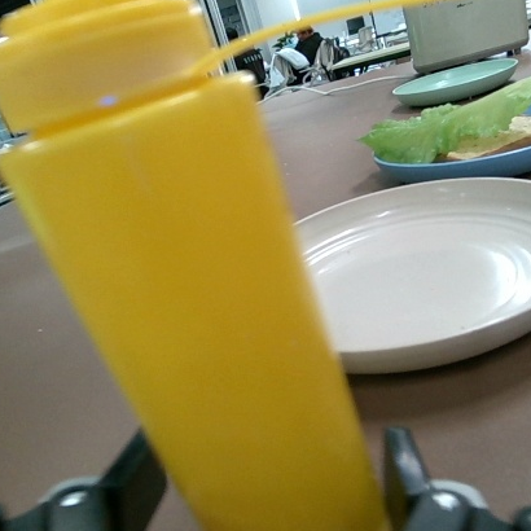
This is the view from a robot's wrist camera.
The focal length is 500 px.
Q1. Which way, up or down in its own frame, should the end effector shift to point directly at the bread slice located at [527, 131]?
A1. Up.

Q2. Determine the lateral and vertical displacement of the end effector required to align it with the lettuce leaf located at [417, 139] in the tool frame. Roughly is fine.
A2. Right 11 centimeters and up 14 centimeters.

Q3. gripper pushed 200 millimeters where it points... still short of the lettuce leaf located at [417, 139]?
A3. Yes.

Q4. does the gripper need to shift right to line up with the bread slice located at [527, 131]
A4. Yes.

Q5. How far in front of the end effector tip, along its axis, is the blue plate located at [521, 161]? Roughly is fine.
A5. 22 centimeters.

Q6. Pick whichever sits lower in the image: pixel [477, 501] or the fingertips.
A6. Pixel [477, 501].

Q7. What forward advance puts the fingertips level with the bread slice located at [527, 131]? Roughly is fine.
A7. 28 centimeters.

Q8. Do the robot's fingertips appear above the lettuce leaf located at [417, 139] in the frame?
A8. No.

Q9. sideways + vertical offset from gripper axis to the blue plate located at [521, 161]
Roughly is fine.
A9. Right 17 centimeters and up 11 centimeters.

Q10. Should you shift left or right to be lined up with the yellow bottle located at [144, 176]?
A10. Left.

